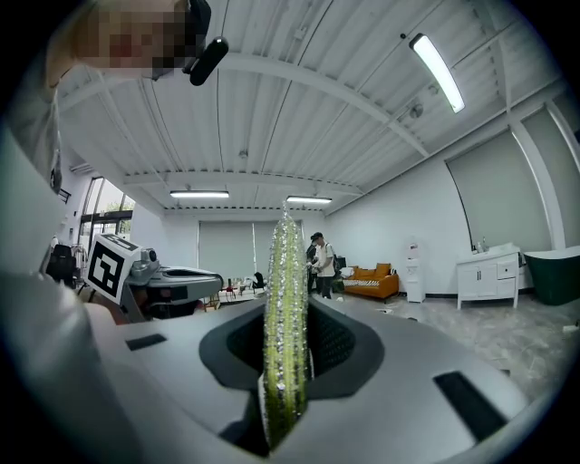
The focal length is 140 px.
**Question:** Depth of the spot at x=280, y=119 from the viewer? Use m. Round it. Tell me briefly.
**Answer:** The spot at x=280, y=119 sits 1.4 meters from the camera.

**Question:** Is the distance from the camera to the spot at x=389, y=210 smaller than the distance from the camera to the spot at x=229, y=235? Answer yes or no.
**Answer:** Yes

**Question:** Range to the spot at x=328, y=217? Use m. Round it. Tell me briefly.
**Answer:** From the viewpoint of this photo, the spot at x=328, y=217 is 5.1 meters away.

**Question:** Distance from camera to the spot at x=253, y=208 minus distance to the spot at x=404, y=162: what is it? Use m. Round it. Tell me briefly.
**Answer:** Relative to the spot at x=404, y=162, the spot at x=253, y=208 is further back by 2.0 meters.

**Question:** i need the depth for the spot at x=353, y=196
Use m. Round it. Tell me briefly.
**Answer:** From the viewpoint of this photo, the spot at x=353, y=196 is 3.7 meters away.

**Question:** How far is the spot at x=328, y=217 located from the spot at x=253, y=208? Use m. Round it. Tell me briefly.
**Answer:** distance from the spot at x=328, y=217 to the spot at x=253, y=208 is roughly 2.8 meters

